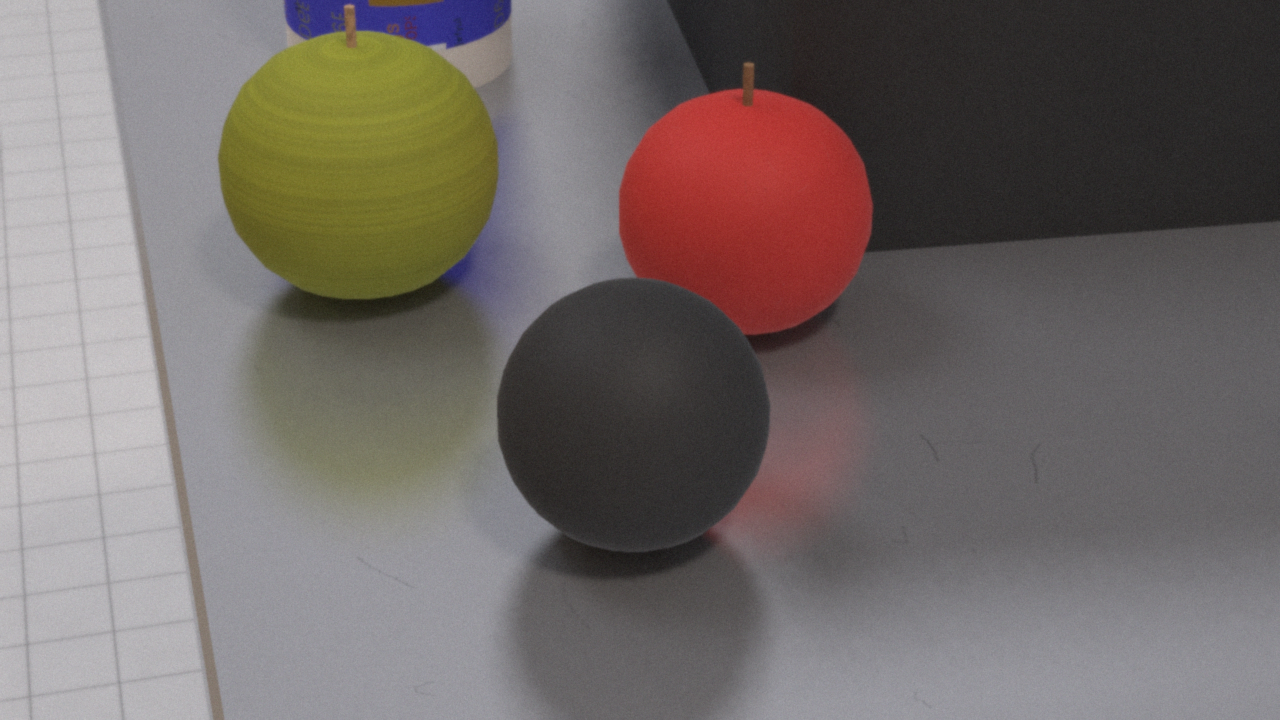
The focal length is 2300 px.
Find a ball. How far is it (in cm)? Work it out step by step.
Location: (633, 415)
Edges: (633, 278), (633, 551)
Apparent span = 551 - 278 = 273 px
Actual span: about 5.5 cm
Depth = focal length * actual span / apparent span = 2300 * 5.5 / 273 = 46.3 cm
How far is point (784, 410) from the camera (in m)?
0.53
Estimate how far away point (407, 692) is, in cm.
44.4
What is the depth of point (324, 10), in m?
0.67
